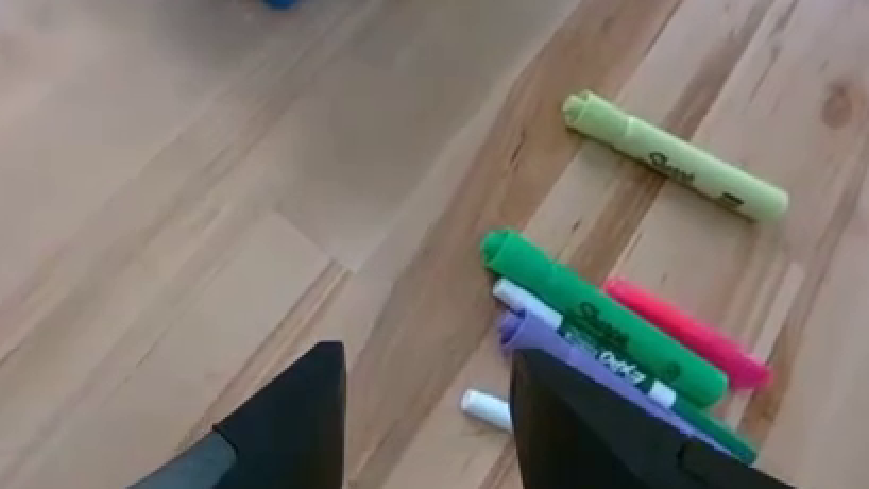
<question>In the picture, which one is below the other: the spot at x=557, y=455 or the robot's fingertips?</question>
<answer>The spot at x=557, y=455 appears below the robot's fingertips in the picture.</answer>
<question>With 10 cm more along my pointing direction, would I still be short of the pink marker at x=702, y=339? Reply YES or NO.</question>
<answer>YES.</answer>
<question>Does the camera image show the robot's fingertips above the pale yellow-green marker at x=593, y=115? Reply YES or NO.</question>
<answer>NO.</answer>
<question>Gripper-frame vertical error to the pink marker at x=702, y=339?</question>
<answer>Go 8.2 cm down.</answer>
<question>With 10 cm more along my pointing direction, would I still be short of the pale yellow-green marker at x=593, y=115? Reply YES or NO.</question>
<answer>YES.</answer>
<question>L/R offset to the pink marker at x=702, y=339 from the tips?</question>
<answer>Roughly 13.4 cm to the right.</answer>
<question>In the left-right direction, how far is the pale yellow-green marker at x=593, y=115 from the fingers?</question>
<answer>My estimate is 8.9 cm to the right.</answer>
